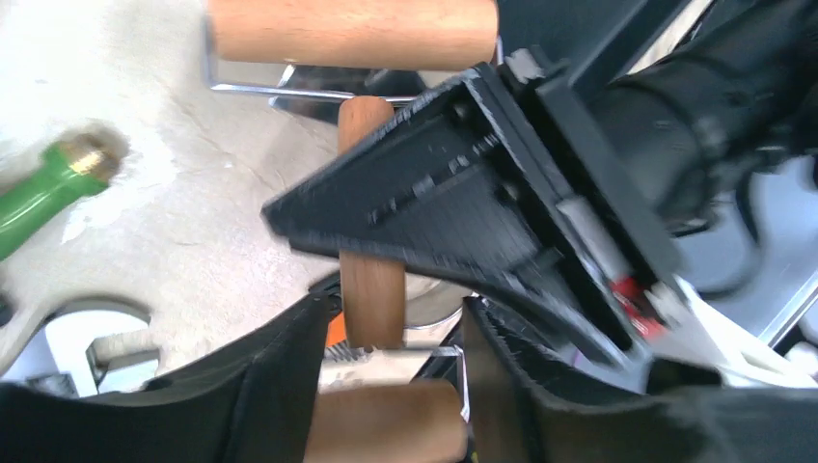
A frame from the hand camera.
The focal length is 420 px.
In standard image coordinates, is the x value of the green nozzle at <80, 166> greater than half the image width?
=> No.
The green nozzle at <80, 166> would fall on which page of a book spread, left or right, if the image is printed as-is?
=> Left.
